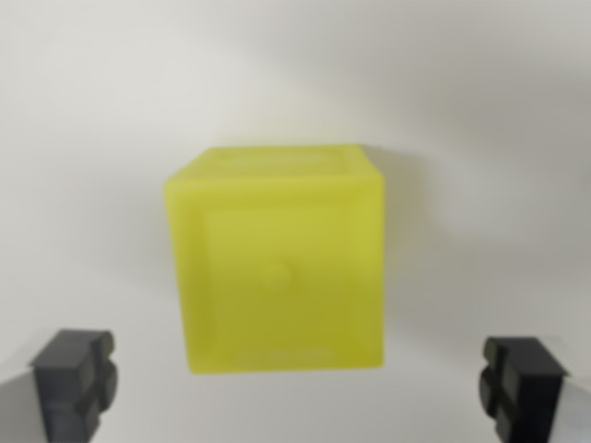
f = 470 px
Could you tell me how far apart the spot at [358, 89] and the spot at [385, 44] really are? Answer: Around 0.6 inches.
From the camera's point of view, how much farther is the spot at [174, 374] than the spot at [358, 89]? Answer: Around 1.1 inches.
I'd like to know which is nearer the camera: the spot at [385, 44] or the spot at [183, 403]. Answer: The spot at [385, 44].
I need to know if the spot at [184, 286] is closer than 9 inches to the camera. Answer: Yes.
Tell me by how much the spot at [219, 404] is farther from the camera than the spot at [523, 84]. Answer: Around 1.3 inches.
Straight-line distance, the spot at [174, 374] to the spot at [219, 404]? Answer: Around 0.9 inches.
